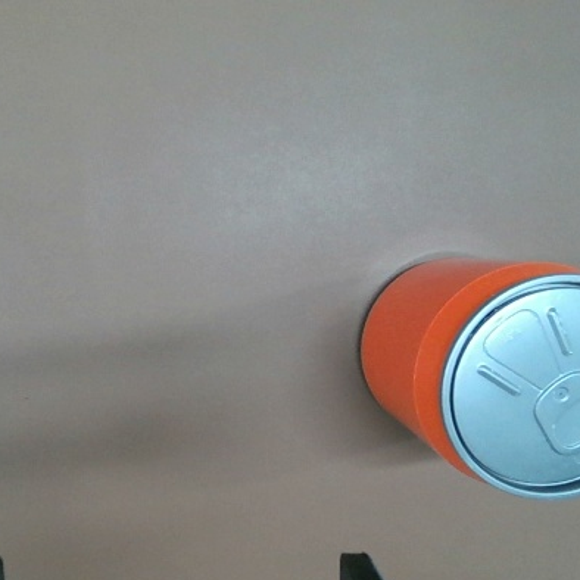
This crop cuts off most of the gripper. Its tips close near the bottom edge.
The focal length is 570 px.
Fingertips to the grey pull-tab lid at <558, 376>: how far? 0.354 m.
